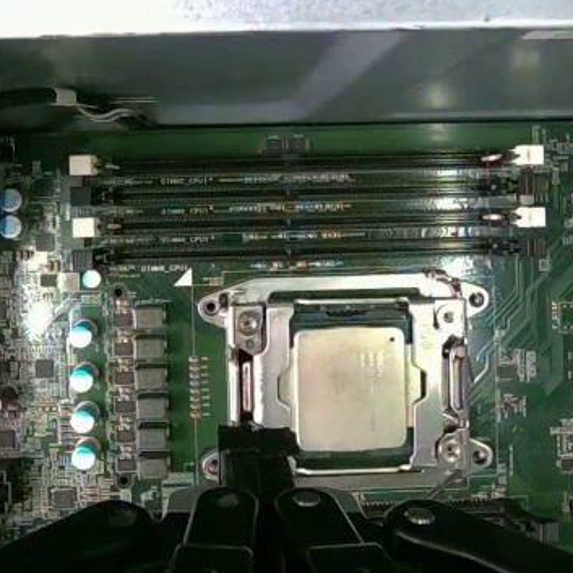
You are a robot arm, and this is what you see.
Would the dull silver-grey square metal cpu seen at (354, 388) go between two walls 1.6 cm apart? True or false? False
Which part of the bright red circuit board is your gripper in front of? The board is green, not red.
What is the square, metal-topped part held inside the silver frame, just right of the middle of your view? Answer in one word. CPU
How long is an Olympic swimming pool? An Olympic swimming pool is 50 metres long.
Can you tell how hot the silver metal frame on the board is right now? No, the photo can't show that.
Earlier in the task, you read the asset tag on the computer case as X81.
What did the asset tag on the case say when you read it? It said X81.
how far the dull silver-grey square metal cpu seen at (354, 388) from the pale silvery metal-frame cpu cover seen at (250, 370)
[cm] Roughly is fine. 4 cm
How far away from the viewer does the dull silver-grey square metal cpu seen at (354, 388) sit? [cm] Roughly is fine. 22 cm
